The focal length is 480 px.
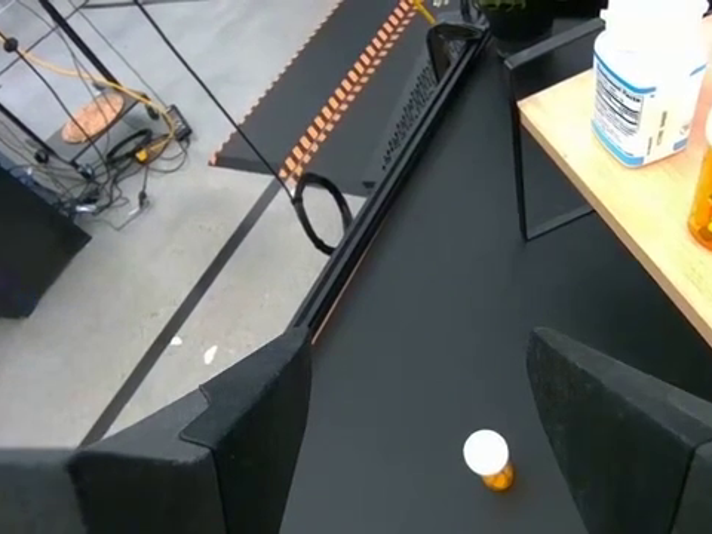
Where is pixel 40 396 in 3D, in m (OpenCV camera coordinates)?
(-1.191, 0.492, 1.858)

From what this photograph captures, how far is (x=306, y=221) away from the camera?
1480 mm

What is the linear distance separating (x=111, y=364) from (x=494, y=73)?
173.7 centimetres

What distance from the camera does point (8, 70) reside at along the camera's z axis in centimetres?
356.6

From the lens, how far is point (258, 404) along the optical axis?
0.238 feet

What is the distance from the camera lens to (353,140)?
202.0 cm

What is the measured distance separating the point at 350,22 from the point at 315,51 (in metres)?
0.260

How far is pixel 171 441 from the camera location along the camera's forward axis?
0.201 feet

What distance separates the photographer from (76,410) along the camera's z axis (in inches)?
68.77

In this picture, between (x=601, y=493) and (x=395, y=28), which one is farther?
(x=395, y=28)

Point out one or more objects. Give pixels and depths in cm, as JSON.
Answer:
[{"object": "loose orange bottle", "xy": [487, 459], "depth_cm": 28.4}]

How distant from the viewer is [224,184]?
87.61 inches

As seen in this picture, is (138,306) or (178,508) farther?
(138,306)

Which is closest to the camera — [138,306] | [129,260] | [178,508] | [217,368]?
[178,508]

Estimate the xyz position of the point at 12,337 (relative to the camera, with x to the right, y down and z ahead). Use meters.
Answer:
(-1.485, 0.306, 2.134)

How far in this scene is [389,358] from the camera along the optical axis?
41.8 centimetres

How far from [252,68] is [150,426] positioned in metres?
2.941

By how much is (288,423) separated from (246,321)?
5.396 ft
